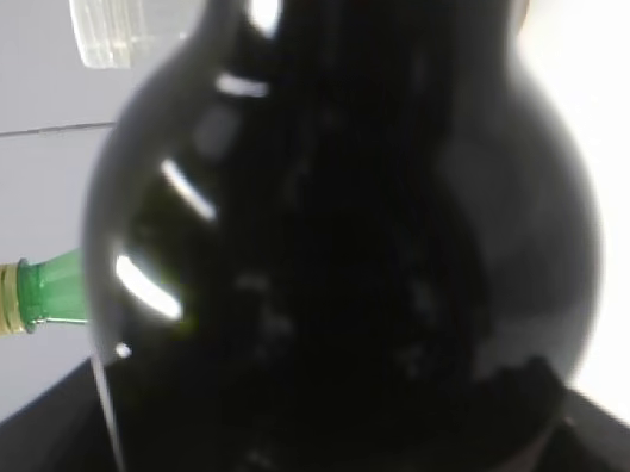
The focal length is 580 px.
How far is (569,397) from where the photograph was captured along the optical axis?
90 millimetres

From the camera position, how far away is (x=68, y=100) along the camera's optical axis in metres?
0.418

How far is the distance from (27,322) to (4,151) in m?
0.222

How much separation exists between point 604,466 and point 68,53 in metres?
0.421

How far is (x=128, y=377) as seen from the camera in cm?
9.7

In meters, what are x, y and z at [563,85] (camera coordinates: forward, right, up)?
(0.225, 0.095, 0.058)

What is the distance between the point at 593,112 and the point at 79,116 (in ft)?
1.142

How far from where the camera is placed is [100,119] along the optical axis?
0.428 meters

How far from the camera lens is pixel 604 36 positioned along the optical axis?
20.2 centimetres

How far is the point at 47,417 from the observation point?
0.082m

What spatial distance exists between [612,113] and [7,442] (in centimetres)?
20.3

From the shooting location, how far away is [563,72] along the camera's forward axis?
22.4 centimetres

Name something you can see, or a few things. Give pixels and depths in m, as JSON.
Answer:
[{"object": "white cap", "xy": [110, 14], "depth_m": 0.224}]

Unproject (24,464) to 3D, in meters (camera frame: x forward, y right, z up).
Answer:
(0.070, -0.035, -0.027)

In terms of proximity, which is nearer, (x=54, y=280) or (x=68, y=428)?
(x=68, y=428)

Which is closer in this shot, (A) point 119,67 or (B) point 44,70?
(A) point 119,67

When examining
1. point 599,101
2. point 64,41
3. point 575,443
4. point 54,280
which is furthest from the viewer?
point 64,41

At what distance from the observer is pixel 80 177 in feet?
1.445
